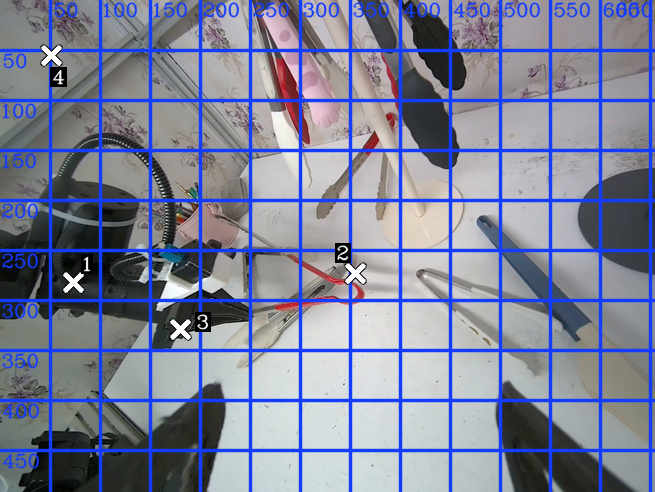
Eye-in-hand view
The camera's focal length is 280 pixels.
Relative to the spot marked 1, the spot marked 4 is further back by fourteen inches.
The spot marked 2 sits nineteen inches from the camera.
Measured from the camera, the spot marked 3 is thirteen inches away.
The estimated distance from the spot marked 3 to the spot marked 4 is twenty-eight inches.
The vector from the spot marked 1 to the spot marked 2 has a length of fourteen inches.
